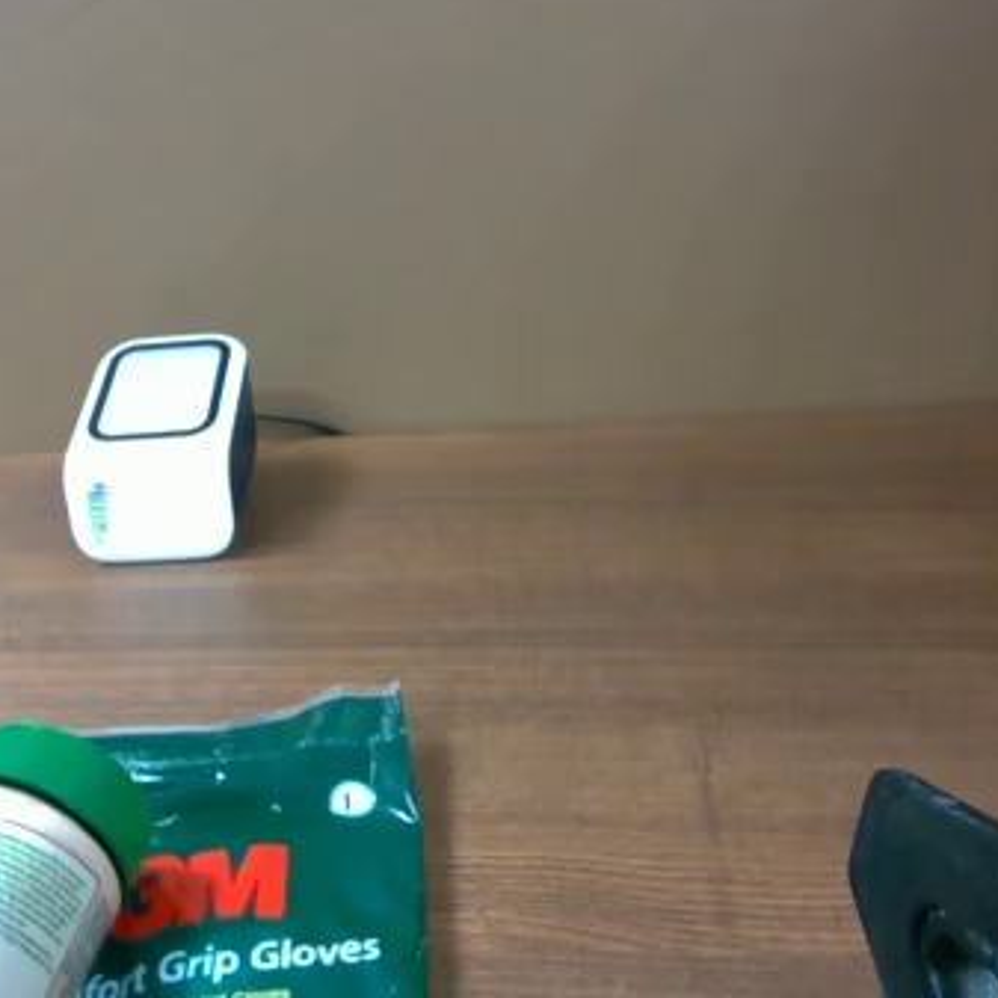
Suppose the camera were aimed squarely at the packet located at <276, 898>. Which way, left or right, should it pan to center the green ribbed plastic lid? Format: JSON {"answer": "left"}
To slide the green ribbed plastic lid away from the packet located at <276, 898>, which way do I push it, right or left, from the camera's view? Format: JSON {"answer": "left"}
